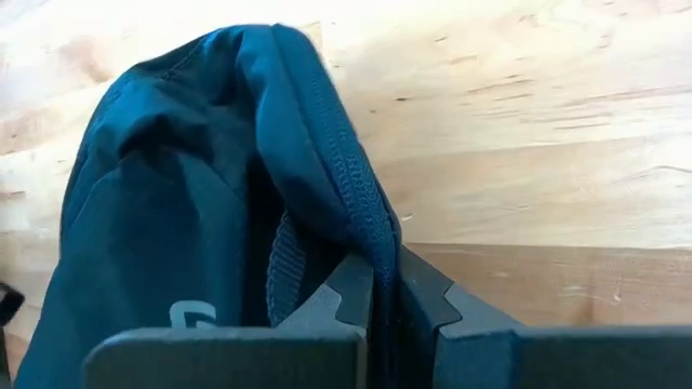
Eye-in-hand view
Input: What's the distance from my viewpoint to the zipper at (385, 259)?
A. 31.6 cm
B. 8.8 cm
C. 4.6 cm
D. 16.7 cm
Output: B
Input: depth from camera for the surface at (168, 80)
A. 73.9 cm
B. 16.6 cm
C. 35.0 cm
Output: B
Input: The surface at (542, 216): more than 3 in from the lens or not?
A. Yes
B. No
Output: A
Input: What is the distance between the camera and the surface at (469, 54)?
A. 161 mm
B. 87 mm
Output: A
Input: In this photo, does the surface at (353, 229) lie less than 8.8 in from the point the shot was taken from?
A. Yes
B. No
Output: A
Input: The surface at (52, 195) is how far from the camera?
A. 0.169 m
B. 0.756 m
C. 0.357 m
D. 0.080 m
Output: C
